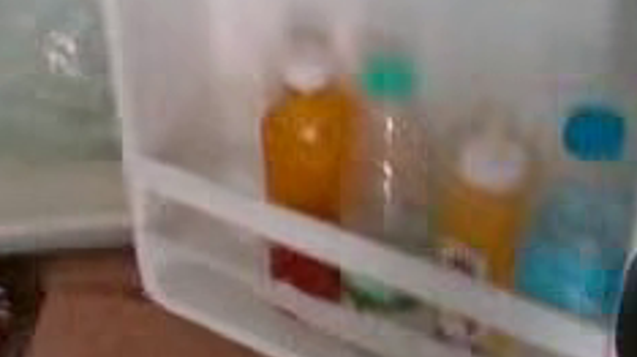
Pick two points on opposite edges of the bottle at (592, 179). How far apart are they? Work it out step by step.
Actual size ≈ 11.1 cm
Edges: (562, 305), (611, 107)
Size in the image = √((611 - 562)² + (305 - 107)²) = 204 px
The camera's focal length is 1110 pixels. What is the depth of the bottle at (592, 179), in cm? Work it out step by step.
Depth = focal length · actual size / size in the image = 1110 · 11.1 / 204 = 60.4 cm
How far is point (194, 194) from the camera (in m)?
0.724
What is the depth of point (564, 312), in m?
0.590
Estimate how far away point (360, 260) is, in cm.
66.1
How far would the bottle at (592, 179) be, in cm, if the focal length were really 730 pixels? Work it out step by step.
Depth = focal length · actual size / size in the image = 730 · 11.1 / 204 = 39.7 cm
